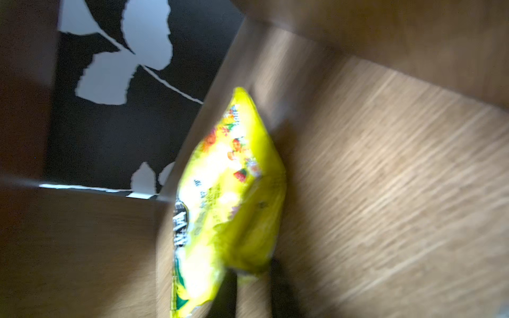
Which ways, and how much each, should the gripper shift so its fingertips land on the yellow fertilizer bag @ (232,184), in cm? 1 to the left, 2 up, 4 forward
